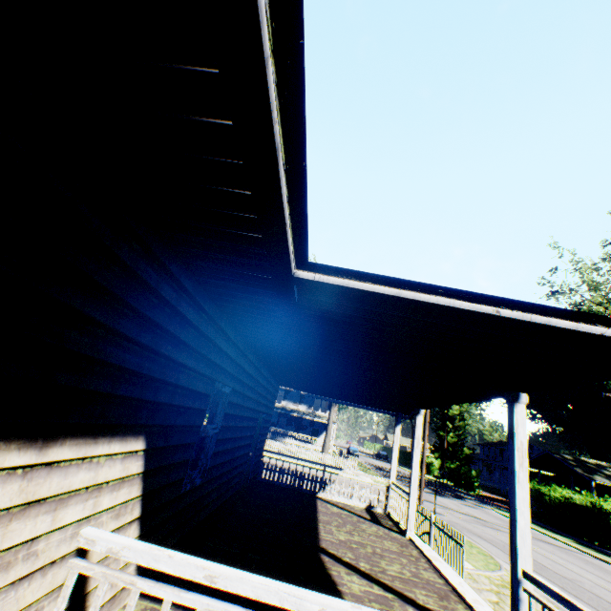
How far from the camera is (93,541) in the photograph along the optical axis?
2.42 m

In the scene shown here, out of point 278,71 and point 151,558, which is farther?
point 151,558

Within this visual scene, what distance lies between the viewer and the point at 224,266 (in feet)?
10.0

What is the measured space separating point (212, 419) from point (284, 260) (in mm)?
4327

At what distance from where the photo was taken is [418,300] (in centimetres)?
252

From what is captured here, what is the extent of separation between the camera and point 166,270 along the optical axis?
9.55ft

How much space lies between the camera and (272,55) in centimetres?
112

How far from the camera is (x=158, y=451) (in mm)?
3467

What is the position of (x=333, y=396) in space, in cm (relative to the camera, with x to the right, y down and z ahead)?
(111, 359, 1202)

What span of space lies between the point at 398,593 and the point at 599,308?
122 ft

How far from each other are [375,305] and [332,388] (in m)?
7.10

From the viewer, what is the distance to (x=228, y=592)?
404 centimetres

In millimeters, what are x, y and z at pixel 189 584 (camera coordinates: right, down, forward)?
(-1520, 3660, 4004)

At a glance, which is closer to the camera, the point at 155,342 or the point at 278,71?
the point at 278,71

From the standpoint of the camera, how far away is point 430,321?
319cm

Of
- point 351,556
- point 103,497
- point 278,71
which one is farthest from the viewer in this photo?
point 351,556

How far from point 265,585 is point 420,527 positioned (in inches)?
501

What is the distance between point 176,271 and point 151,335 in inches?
26.6

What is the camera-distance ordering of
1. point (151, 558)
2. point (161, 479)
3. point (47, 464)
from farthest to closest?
1. point (161, 479)
2. point (151, 558)
3. point (47, 464)

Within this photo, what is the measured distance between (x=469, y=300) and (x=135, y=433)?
10.7 feet

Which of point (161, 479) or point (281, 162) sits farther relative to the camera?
point (161, 479)

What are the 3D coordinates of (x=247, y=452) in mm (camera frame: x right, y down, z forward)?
(-1638, 4156, 8664)

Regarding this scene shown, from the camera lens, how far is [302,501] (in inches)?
383
